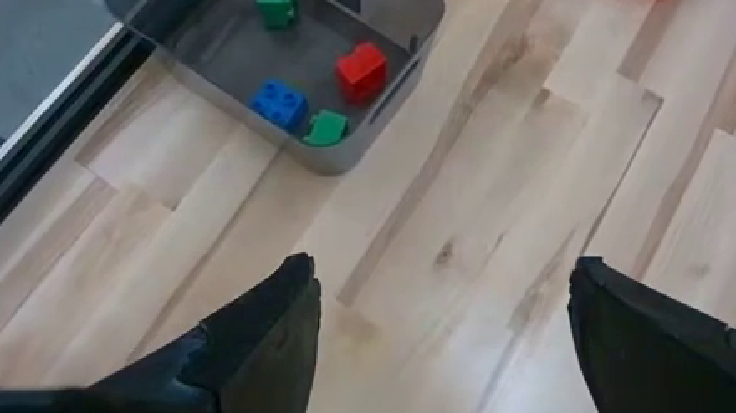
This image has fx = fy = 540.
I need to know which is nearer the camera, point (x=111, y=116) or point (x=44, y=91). Point (x=111, y=116).
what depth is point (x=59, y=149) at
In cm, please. Approximately 41cm.
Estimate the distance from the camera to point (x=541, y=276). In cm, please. Approximately 38cm.
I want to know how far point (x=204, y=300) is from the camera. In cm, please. Approximately 38cm.
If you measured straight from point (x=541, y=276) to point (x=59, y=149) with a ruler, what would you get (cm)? Approximately 36cm.
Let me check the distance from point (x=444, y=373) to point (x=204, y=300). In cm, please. Approximately 17cm.
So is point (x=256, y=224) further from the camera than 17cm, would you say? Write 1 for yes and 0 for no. 1
